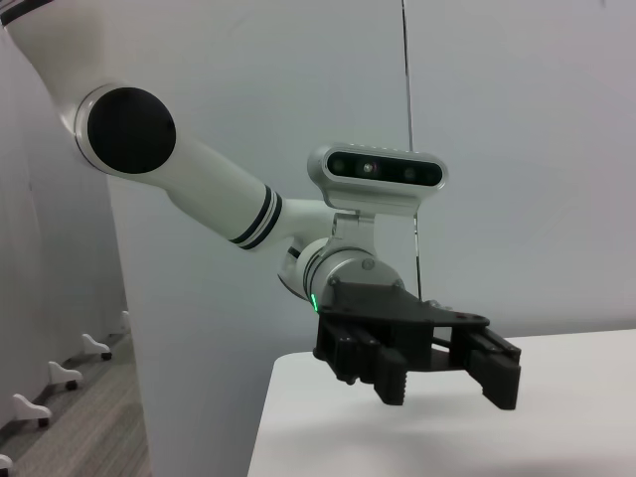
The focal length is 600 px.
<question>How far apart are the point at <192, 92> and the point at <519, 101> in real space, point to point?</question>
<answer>41.6 centimetres</answer>
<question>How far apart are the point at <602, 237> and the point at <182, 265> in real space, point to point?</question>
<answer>56.7 centimetres</answer>
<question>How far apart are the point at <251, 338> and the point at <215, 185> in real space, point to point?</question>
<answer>40.0 centimetres</answer>
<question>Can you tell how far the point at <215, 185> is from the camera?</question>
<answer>48.4 centimetres</answer>
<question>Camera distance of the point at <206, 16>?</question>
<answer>74.6 centimetres</answer>
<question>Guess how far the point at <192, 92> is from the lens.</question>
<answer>76.6 centimetres</answer>
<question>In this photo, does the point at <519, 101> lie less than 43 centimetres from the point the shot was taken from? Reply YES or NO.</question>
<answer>NO</answer>
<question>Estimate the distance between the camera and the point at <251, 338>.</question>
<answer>84.0 centimetres</answer>
